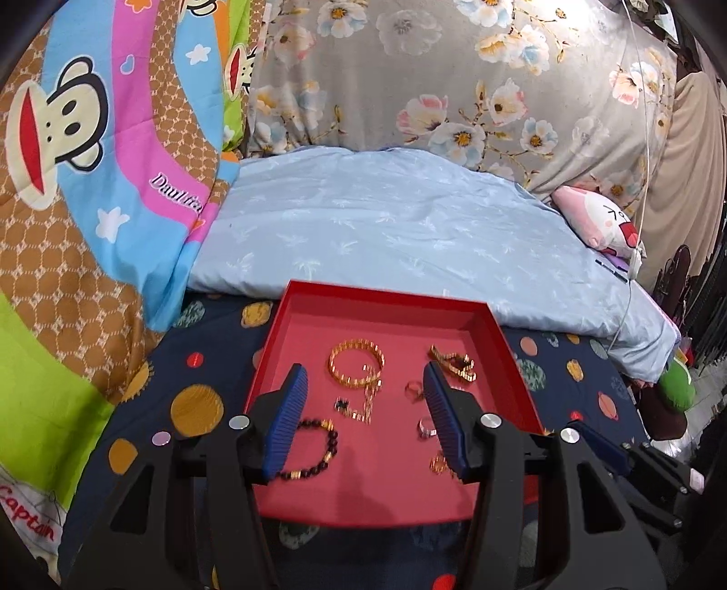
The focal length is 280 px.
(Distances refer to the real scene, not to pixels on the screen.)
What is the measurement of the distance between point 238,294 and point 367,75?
876mm

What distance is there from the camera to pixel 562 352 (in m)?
0.338

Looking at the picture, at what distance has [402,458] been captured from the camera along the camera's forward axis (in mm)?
207

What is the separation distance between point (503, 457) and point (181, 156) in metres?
0.586

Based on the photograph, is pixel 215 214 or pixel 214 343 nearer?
pixel 214 343

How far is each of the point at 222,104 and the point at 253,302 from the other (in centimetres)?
53.6

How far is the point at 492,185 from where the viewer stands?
882mm

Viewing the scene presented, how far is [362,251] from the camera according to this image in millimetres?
407

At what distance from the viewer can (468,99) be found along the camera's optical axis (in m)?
0.762

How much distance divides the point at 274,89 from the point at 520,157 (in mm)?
967

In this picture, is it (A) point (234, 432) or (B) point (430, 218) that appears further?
(B) point (430, 218)

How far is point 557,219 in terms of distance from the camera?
2.787ft

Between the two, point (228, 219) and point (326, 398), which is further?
point (228, 219)

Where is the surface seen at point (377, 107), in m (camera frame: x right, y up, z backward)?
(0.050, 0.670, -0.833)

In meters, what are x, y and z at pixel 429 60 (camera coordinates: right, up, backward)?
(0.223, 0.795, -0.675)

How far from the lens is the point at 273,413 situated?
0.265 feet

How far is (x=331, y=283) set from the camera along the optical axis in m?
0.310

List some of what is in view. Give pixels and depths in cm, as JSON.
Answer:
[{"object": "red tray", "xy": [500, 336], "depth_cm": 28.0}, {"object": "pale blue quilt", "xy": [409, 227], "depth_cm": 50.3}]
